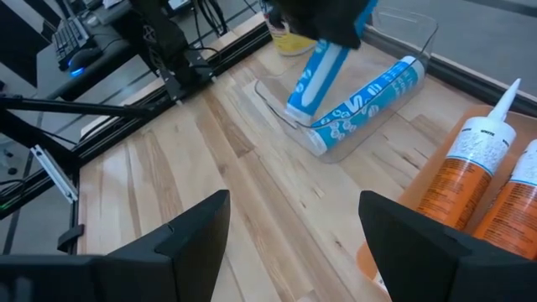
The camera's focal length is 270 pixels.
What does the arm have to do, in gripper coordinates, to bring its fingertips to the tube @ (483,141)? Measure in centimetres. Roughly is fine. 21 centimetres to the right / 3 centimetres down / 17 centimetres forward
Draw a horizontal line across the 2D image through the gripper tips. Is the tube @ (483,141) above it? yes
